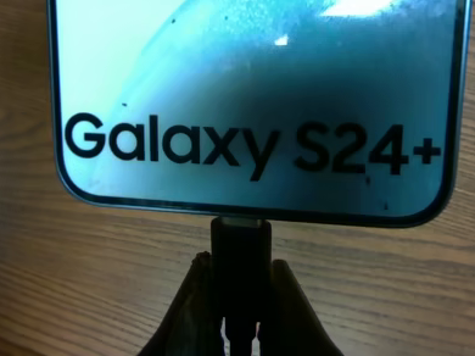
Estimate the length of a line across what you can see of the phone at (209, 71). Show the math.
Actual size: about 7.2 cm
Edges: (51, 71), (464, 71)
Size in the image = 464 - 51 = 413 px
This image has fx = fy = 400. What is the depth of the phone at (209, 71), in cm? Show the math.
Distance = focal length * actual size / size in the image = 400 * 7.2 / 413 = 7.0 cm
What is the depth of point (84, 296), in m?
0.308
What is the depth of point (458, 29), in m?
0.062
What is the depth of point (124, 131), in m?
0.072
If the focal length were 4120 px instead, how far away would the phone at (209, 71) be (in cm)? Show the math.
Distance = focal length * actual size / size in the image = 4120 * 7.2 / 413 = 71.8 cm
